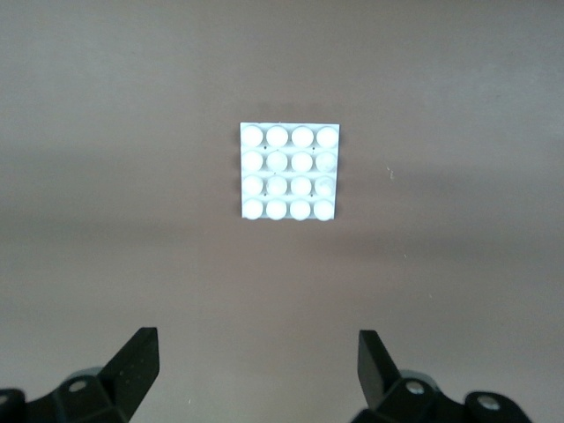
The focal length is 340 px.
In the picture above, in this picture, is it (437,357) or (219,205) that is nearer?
(219,205)

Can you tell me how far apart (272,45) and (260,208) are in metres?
0.20

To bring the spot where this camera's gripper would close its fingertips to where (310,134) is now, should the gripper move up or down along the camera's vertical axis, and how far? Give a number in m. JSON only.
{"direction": "up", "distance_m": 0.159}

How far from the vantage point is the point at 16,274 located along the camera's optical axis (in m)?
0.50

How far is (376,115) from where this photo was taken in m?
0.44

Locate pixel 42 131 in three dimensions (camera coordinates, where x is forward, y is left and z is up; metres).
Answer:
(0.445, 0.318, 0.107)

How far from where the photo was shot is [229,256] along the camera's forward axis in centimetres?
49.6

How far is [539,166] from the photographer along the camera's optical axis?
18.01 inches

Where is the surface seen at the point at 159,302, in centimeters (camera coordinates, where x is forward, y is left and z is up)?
(51.7, 19.1, -13.7)

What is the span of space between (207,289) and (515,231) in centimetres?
45.5

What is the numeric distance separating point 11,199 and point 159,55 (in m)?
0.29

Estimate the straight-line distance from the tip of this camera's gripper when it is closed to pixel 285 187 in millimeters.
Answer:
308

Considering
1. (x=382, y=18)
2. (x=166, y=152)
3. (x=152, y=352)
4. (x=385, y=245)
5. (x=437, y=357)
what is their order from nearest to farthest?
(x=152, y=352) < (x=382, y=18) < (x=166, y=152) < (x=385, y=245) < (x=437, y=357)

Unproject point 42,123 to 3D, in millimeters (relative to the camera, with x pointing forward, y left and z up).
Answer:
(442, 316, 117)

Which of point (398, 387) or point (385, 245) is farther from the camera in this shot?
point (385, 245)

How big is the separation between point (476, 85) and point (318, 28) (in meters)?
0.21

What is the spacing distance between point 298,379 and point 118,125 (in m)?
0.47

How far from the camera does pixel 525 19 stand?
1.337 feet

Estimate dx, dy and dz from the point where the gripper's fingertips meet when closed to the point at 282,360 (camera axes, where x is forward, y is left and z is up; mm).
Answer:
(383, -8, -178)

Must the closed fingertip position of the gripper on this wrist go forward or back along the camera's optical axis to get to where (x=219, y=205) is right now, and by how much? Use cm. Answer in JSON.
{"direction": "forward", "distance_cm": 31.1}

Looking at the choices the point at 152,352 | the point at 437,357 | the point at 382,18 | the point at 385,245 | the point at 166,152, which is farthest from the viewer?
the point at 437,357

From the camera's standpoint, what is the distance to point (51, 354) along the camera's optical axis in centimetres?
54.4

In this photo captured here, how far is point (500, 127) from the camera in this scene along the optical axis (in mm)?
443

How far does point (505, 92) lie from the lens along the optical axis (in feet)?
1.41

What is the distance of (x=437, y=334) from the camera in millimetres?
532

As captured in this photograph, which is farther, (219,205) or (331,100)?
(219,205)

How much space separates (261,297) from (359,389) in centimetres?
23.4
